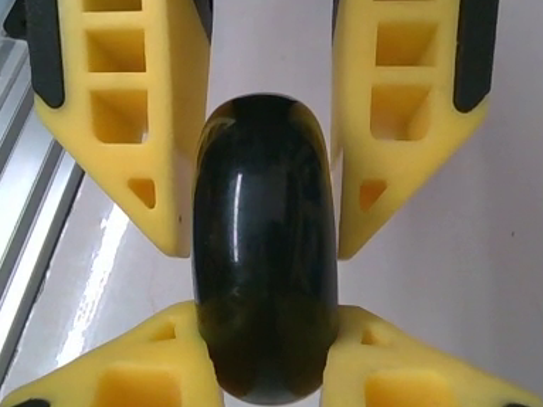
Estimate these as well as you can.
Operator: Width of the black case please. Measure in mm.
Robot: To grasp the black case, the gripper must open about 20 mm.
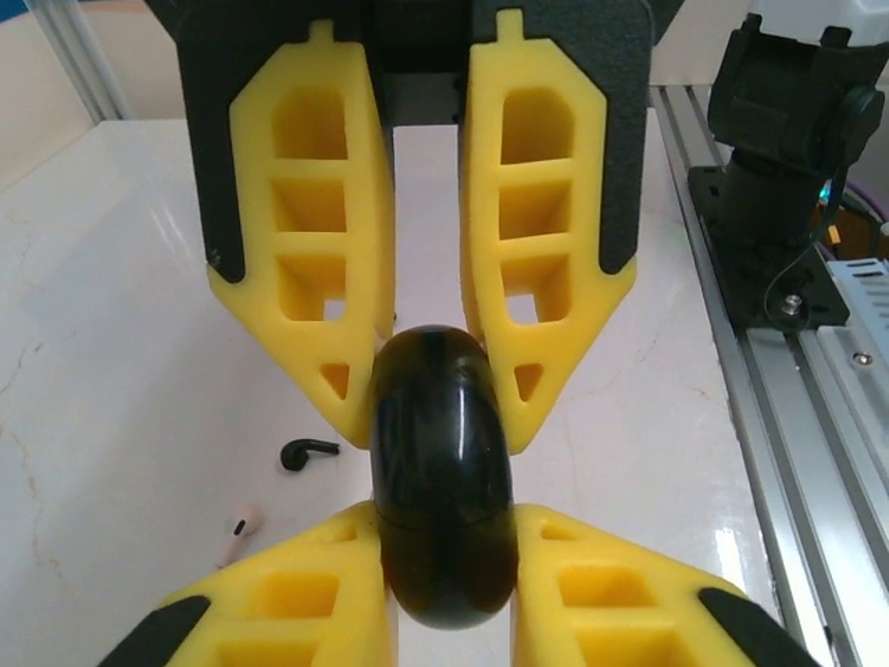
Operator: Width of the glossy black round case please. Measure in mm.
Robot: To grasp the glossy black round case, the gripper must open about 19 mm.
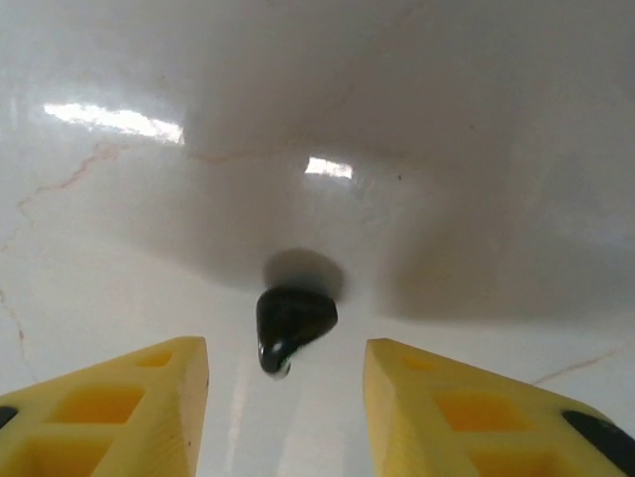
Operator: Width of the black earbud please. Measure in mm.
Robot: To grasp the black earbud, the gripper must open about 17 mm.
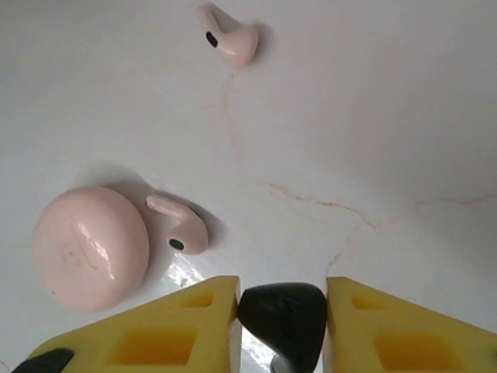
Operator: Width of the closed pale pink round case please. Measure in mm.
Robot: To grasp the closed pale pink round case, the gripper must open about 46 mm.
